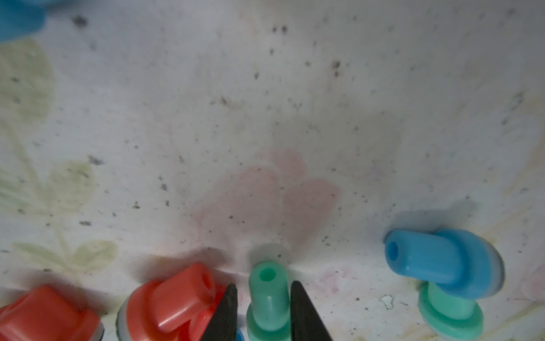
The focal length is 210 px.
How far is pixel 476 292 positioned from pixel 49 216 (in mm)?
167

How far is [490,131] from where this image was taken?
0.08 meters

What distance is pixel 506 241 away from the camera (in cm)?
12.0

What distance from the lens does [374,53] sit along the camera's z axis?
0.06 meters

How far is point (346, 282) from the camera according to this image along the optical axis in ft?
0.40

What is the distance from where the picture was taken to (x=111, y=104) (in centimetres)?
6.0

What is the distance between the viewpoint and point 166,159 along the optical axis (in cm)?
7.1

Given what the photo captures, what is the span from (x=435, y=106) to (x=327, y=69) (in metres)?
0.04

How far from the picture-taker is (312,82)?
0.214ft

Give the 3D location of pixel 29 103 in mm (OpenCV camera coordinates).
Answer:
(-69, -18, 57)

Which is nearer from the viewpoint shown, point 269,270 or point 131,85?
point 131,85

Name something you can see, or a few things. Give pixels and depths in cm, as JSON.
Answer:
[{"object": "red stamp", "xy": [170, 311], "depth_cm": 8.3}, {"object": "green stamp", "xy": [268, 301], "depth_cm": 8.9}]

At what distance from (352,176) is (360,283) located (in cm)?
7.1

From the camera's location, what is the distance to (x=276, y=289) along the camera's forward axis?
0.09 meters

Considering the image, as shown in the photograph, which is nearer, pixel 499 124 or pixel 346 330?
pixel 499 124

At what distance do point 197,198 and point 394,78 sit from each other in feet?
0.25

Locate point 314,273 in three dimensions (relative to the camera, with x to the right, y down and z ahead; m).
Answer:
(0.022, 0.050, 0.113)

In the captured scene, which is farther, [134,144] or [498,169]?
[498,169]
